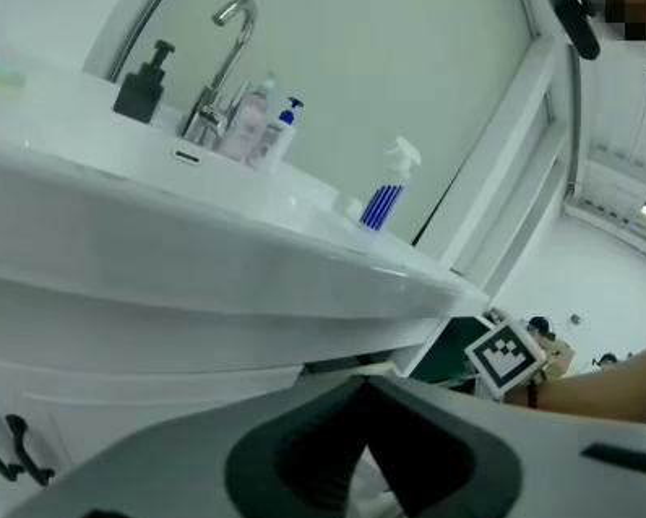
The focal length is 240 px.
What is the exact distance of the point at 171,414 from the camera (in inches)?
7.76

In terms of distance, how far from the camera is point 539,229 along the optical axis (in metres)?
2.375

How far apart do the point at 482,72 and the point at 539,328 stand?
189.2cm

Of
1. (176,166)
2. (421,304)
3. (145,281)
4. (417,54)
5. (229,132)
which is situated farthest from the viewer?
(417,54)

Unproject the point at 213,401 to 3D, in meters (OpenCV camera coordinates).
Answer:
(-0.111, 0.138, 0.218)

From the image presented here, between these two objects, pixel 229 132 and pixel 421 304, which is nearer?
pixel 421 304

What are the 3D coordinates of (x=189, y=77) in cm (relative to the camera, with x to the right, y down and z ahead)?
(-36.5, -46.3, 52.7)

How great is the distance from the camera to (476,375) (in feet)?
0.730

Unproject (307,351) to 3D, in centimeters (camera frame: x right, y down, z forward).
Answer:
(-1.8, 9.8, 25.3)

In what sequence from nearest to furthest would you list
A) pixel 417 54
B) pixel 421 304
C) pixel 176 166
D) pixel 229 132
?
1. pixel 421 304
2. pixel 176 166
3. pixel 229 132
4. pixel 417 54

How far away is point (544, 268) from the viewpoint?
116.57 inches

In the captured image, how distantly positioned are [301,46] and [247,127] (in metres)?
0.406

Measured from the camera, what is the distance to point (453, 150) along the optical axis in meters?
1.188

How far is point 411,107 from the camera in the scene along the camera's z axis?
0.905 metres

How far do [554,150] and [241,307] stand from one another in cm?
287.9

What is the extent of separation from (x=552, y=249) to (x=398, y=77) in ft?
13.203

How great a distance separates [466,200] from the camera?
1.277 metres

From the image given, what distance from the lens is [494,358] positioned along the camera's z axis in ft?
0.695

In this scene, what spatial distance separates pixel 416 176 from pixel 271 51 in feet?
2.856

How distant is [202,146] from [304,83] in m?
0.437

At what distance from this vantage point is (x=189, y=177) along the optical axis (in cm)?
40.9

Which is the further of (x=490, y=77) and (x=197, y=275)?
(x=490, y=77)

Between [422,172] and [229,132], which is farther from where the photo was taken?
[422,172]
